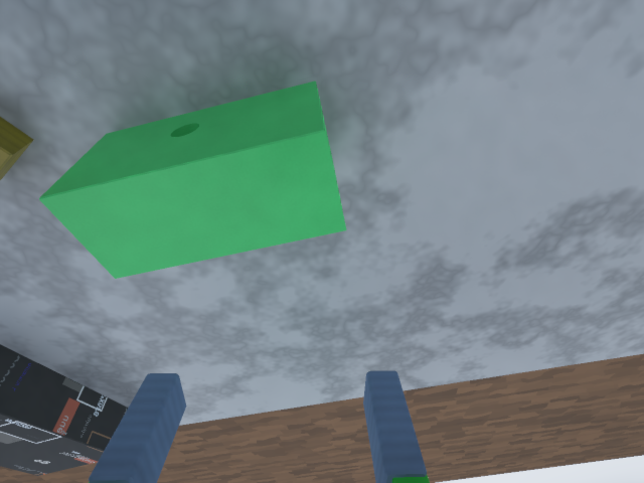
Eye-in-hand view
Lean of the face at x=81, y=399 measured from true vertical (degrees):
0
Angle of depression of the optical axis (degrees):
49
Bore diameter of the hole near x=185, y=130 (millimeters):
13
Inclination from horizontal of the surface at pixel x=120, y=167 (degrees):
90
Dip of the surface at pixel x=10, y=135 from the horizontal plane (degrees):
90
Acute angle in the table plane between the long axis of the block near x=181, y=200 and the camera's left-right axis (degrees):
12
